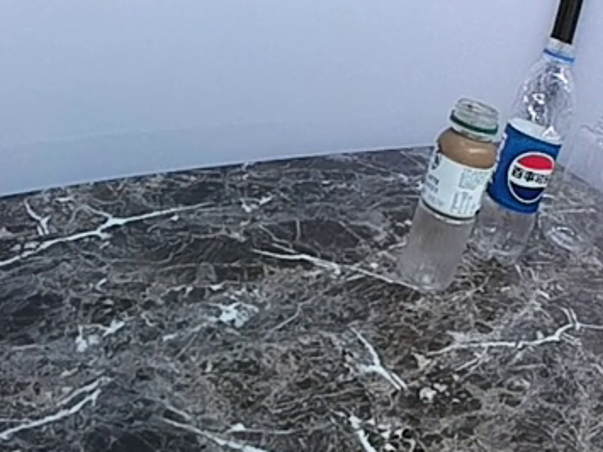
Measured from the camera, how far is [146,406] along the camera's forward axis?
1.135ft

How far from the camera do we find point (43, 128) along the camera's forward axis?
557 mm

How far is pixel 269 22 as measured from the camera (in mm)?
648

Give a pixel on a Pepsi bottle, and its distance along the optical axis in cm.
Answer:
(522,158), 53.2 cm

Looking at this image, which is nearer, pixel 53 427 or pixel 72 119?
pixel 53 427

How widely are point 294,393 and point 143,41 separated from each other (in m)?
0.396

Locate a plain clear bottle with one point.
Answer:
[598,158]

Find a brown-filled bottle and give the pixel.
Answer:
(457, 194)

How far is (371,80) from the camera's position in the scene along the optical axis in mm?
775

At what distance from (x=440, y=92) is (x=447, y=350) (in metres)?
0.517

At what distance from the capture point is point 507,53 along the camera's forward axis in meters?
0.911

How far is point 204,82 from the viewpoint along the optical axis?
640mm

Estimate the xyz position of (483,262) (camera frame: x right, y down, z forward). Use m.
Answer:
(0.190, 0.035, 0.589)

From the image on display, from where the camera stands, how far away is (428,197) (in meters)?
0.489

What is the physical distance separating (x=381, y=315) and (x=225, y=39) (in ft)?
1.155

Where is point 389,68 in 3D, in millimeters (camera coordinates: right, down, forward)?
(125, -216, 785)

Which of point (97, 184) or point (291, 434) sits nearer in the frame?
point (291, 434)

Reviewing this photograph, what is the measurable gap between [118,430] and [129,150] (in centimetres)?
37.9

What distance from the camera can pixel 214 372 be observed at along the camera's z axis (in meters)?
0.384

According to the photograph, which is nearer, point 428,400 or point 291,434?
point 291,434
